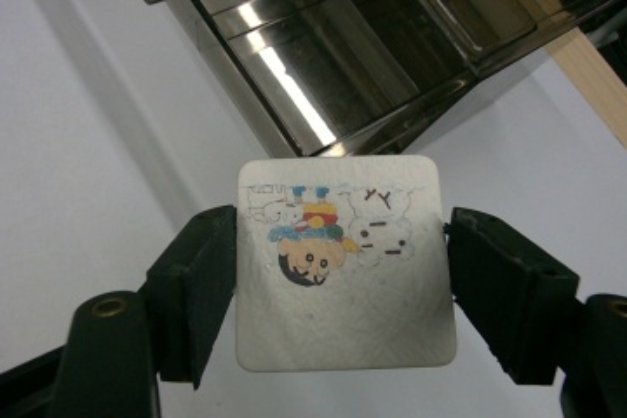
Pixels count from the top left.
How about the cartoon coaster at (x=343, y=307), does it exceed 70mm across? no
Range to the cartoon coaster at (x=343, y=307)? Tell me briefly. In camera coordinates, the cartoon coaster at (x=343, y=307) has a depth of 89mm.
